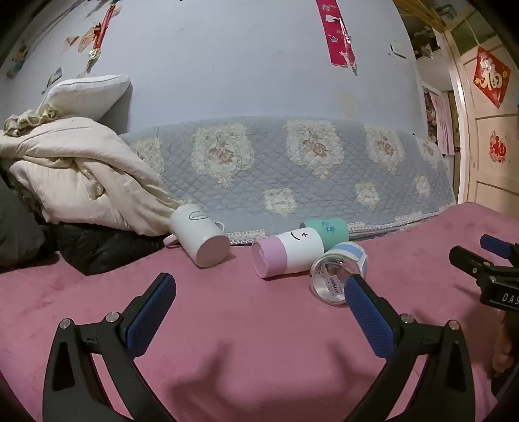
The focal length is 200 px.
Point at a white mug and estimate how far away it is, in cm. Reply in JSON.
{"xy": [202, 238], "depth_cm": 31.8}
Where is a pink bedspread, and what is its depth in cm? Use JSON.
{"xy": [242, 346], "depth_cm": 17.4}
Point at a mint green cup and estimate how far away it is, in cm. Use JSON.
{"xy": [332, 230], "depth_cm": 37.7}
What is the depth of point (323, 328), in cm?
19.7
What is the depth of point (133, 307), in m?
0.071
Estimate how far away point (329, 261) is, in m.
0.258
